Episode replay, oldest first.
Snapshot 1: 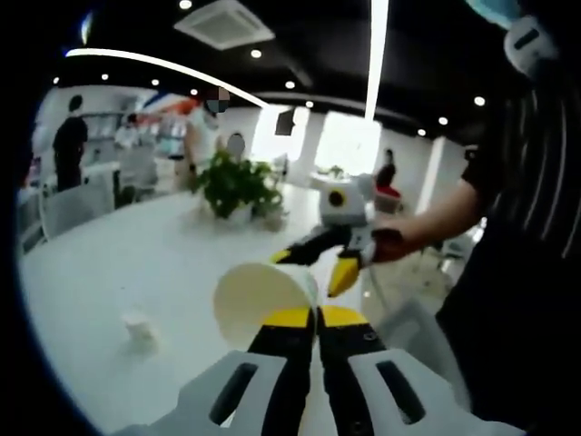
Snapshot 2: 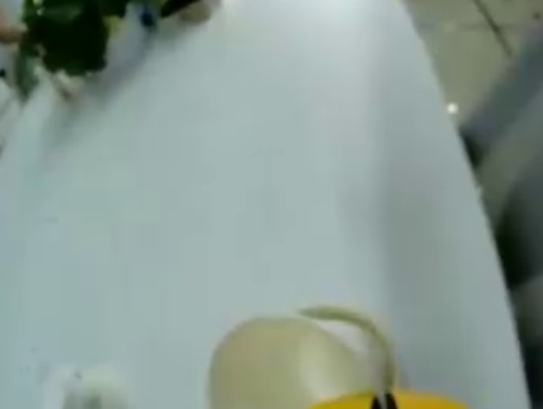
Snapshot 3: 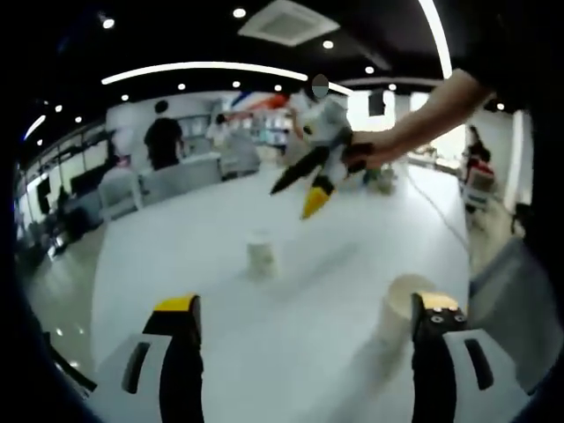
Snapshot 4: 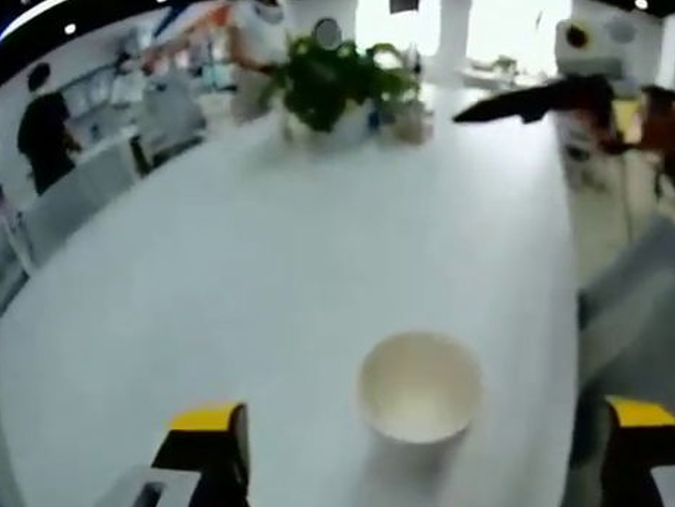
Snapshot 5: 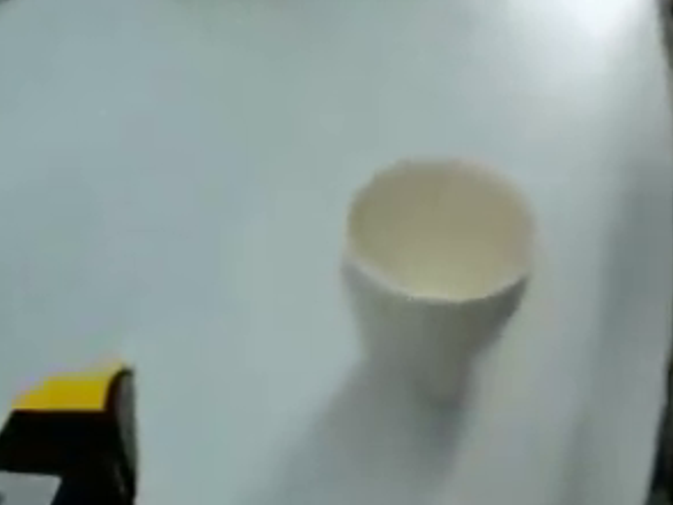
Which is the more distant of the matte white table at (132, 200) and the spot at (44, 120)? Depth comparison of the matte white table at (132, 200) and the spot at (44, 120): the farther is the spot at (44, 120).
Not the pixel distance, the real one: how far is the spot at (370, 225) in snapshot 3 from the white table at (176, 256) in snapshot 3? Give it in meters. The 3D distance between the spot at (370, 225) in snapshot 3 and the white table at (176, 256) in snapshot 3 comes to 0.6 m.
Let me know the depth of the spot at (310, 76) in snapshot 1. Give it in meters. Measured from the camera, the spot at (310, 76) in snapshot 1 is 3.2 m away.
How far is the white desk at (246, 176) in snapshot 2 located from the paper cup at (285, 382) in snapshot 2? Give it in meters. From the white desk at (246, 176) in snapshot 2 to the paper cup at (285, 382) in snapshot 2 it is 0.3 m.
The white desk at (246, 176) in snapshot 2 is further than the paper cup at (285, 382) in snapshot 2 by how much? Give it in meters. Depth-wise, the white desk at (246, 176) in snapshot 2 exceeds the paper cup at (285, 382) in snapshot 2 by 0.3 m.
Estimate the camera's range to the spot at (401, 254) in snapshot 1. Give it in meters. The estimated depth of the spot at (401, 254) in snapshot 1 from the camera is 0.3 m.
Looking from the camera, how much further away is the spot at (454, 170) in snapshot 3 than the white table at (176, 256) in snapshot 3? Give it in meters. Relative to the camera, the spot at (454, 170) in snapshot 3 is deeper than the white table at (176, 256) in snapshot 3 by 1.8 m.
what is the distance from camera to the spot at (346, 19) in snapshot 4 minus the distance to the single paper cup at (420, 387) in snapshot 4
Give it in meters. The depth gap between the single paper cup at (420, 387) in snapshot 4 and the farther spot at (346, 19) in snapshot 4 is 4.3 m.
